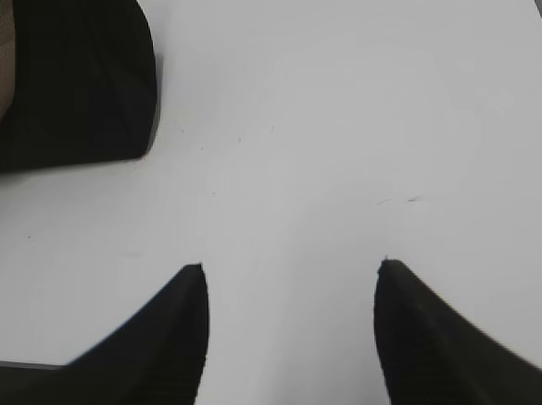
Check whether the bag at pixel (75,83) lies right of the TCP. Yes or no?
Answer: No.
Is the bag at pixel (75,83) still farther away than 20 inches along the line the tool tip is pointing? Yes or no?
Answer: No.
